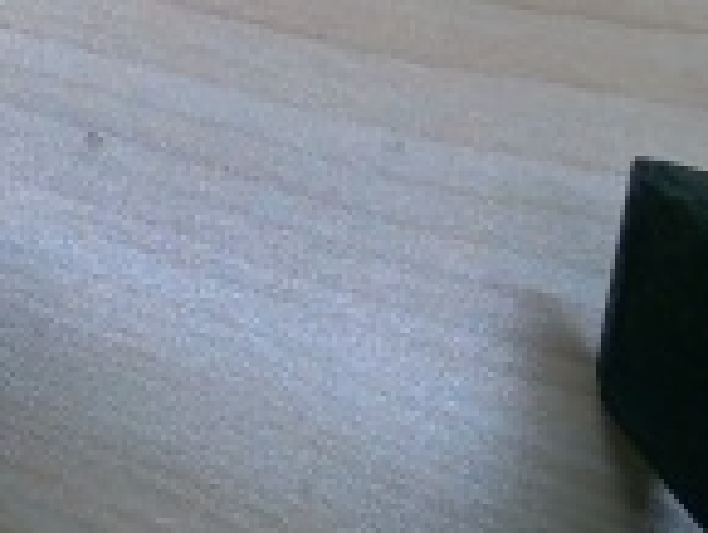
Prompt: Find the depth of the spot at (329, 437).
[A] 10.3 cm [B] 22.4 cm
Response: [A] 10.3 cm

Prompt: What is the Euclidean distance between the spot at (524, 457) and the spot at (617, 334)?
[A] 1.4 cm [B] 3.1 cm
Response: [A] 1.4 cm

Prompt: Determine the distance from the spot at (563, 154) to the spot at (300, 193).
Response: 2.9 cm

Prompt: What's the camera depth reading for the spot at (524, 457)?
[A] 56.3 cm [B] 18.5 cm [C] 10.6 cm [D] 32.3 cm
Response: [C] 10.6 cm

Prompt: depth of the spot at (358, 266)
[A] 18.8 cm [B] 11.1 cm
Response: [B] 11.1 cm

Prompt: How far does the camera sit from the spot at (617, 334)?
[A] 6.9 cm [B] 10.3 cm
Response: [B] 10.3 cm

